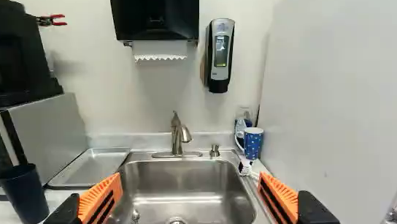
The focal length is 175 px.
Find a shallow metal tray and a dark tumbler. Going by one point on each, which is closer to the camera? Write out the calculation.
Shallow metal tray: pixel (90, 169), depth ≈ 78.3 cm
Dark tumbler: pixel (25, 192), depth ≈ 47.4 cm
Compare the depths: 47.4 < 78.3
Closer: dark tumbler
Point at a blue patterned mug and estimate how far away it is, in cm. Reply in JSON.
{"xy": [252, 144], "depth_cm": 80.7}
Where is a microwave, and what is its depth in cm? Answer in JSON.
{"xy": [57, 135], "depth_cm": 71.0}
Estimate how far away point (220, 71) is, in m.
0.767
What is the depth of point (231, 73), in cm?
78.1
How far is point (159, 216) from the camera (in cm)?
80.5
